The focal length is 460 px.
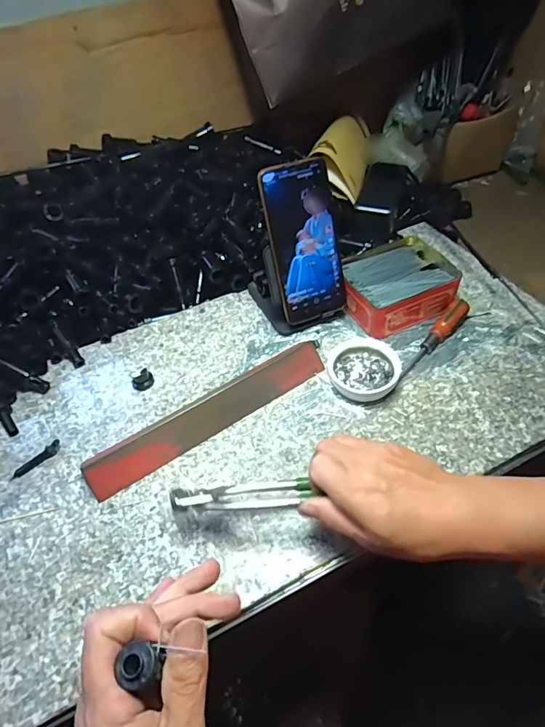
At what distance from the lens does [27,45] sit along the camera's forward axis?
0.563 metres

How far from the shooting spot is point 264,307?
0.584 metres

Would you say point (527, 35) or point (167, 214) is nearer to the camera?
point (167, 214)

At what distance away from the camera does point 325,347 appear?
0.529 m

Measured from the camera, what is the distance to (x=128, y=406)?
493 mm

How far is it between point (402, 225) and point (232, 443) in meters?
0.469

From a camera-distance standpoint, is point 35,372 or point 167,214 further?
point 167,214

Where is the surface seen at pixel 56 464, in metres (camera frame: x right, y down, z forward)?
(-0.213, 0.099, 0.451)

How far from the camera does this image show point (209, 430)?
1.511 ft

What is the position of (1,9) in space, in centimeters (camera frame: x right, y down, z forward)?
(-34.4, -44.9, 58.1)

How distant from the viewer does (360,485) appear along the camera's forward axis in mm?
319

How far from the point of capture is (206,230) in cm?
63.2

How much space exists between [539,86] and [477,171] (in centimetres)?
15.2

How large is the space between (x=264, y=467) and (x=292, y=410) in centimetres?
7.1

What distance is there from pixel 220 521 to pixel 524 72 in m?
0.884

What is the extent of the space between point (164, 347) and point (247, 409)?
0.479 feet

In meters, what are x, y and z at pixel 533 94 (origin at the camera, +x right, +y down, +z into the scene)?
(0.450, -0.462, 0.787)

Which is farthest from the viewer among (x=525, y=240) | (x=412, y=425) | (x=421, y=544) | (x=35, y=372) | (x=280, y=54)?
(x=525, y=240)

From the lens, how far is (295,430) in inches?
17.98

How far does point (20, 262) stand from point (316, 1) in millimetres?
485

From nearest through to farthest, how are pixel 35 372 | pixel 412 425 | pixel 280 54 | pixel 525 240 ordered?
pixel 412 425 → pixel 35 372 → pixel 280 54 → pixel 525 240

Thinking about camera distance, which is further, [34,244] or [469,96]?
[469,96]

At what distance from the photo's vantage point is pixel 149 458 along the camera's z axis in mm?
437
